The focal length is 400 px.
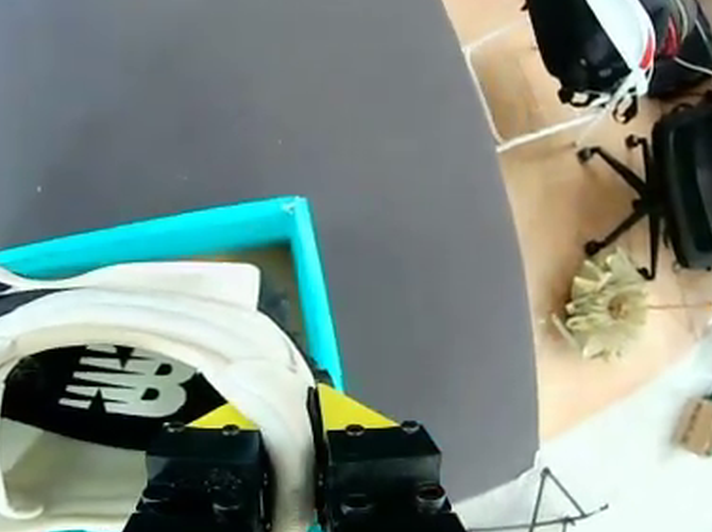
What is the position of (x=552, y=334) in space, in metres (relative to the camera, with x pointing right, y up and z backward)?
(0.696, -0.249, -1.274)

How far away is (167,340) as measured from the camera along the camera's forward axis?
0.304 ft

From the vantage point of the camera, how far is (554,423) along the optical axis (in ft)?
4.182

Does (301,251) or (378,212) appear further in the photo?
(378,212)

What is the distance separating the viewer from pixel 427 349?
0.389 metres

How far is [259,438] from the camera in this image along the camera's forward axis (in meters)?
0.087

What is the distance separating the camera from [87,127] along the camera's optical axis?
329mm

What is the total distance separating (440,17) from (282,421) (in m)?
0.479

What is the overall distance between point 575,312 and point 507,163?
1.820 feet

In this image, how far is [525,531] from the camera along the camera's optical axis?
1.234 metres

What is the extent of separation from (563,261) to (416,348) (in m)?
1.138

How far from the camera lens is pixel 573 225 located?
4.278ft

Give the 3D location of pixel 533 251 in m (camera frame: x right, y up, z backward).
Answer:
(0.608, 0.038, -1.269)

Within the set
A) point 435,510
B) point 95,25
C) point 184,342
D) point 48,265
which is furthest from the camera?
point 95,25

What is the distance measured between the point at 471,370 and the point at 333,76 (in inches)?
13.26

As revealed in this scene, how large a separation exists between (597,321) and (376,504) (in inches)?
54.61

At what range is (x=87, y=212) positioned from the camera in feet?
1.077

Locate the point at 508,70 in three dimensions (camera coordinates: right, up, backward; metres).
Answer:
(0.601, 0.709, -1.297)

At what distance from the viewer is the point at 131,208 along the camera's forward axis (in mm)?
338

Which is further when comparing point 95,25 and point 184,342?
point 95,25

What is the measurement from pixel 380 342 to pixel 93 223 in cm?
30.6

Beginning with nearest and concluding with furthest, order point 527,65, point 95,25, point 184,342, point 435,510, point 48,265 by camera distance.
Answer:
point 435,510
point 184,342
point 48,265
point 95,25
point 527,65
